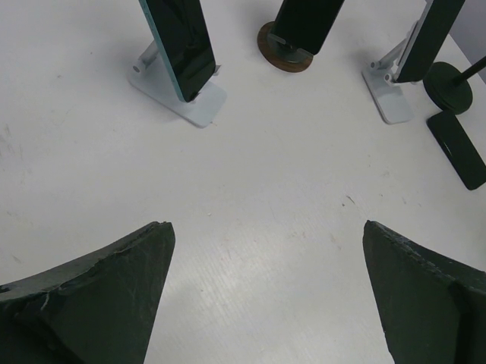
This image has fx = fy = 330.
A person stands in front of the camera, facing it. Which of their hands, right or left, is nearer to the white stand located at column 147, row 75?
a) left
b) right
b)
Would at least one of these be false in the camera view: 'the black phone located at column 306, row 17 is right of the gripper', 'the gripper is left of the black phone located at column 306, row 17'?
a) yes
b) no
b)
